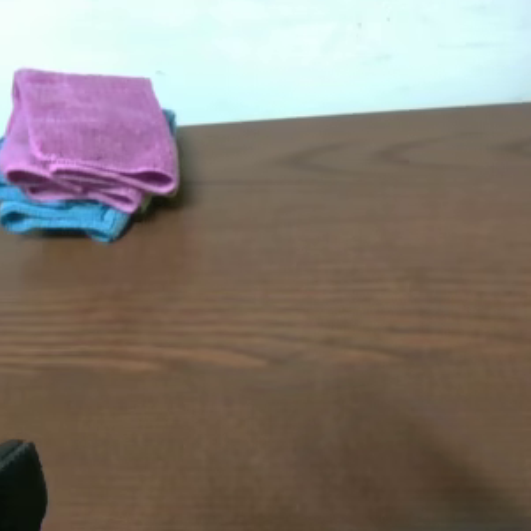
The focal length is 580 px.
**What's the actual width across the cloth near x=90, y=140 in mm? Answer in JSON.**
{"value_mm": 120}

